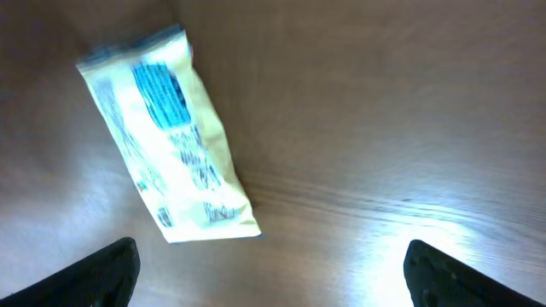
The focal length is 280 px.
* **the spot at column 92, row 214 depth from viewpoint:** 364 mm.
* **spatial distance the spot at column 92, row 214 to the spot at column 26, row 41:** 217 mm.
* **the spot at column 274, row 126 depth estimate:** 278 mm.
* **distance camera to the spot at column 365, row 217:** 289 mm.
* **the spot at column 26, row 41 or the spot at column 450, row 282 in front:** The spot at column 450, row 282.
* **distance from camera to the spot at column 264, row 264:** 333 mm.
